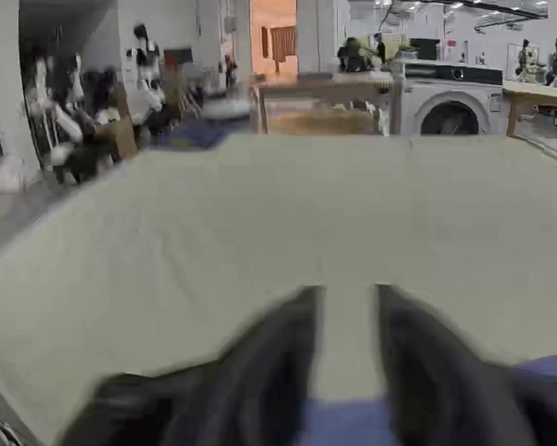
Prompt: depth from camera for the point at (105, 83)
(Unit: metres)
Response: 3.397 metres or so.

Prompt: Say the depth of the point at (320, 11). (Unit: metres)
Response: 4.742 metres, roughly.

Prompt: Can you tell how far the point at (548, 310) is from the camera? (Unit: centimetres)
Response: Roughly 24.6 centimetres.

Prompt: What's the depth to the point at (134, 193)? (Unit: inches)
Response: 27.0 inches or so.

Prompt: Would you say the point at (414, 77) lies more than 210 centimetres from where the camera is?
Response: no

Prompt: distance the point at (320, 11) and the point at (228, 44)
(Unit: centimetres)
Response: I get 220.9 centimetres.

